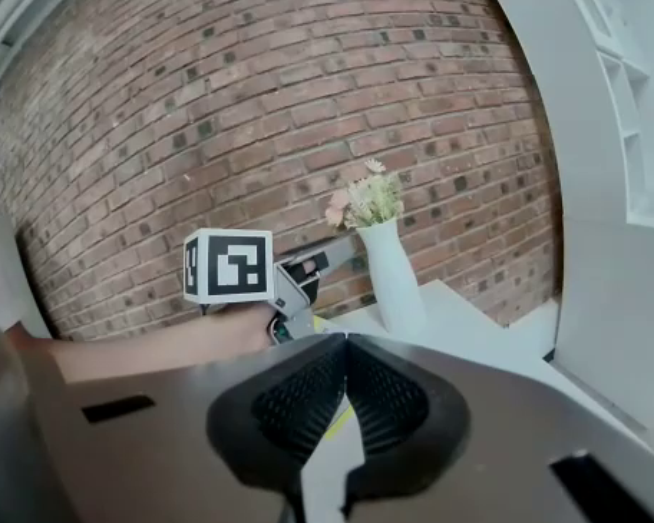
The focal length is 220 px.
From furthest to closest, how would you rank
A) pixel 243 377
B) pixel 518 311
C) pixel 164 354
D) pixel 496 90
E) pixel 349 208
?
1. pixel 518 311
2. pixel 496 90
3. pixel 349 208
4. pixel 164 354
5. pixel 243 377

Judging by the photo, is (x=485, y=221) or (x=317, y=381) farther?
(x=485, y=221)

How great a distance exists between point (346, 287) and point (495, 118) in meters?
0.69

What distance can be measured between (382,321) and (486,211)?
46.4 cm

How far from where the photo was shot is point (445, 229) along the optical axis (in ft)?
1.82

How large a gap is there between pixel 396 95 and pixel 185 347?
65.4 centimetres

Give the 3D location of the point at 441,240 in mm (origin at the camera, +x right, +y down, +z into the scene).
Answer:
(323, -56, 562)

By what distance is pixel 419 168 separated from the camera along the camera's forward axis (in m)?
0.50

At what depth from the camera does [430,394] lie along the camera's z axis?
5.9cm

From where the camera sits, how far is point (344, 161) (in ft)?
1.62

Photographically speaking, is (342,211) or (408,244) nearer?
(342,211)

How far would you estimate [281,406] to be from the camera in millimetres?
71

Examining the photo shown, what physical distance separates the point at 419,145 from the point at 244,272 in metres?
0.54

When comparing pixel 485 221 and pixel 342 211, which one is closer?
pixel 342 211

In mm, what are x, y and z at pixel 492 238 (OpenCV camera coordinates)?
(523, -62, 570)

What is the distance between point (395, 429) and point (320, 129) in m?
0.56

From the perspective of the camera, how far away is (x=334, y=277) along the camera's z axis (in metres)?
0.58

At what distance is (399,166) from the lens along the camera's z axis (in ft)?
1.64

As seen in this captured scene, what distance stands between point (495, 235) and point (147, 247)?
41.47 inches

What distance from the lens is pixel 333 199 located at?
36.4 centimetres

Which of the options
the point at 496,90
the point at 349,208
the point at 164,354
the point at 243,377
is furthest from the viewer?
the point at 496,90

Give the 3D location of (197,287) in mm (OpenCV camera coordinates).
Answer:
(-110, 24, 174)

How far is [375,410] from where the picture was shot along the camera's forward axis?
3.48 inches
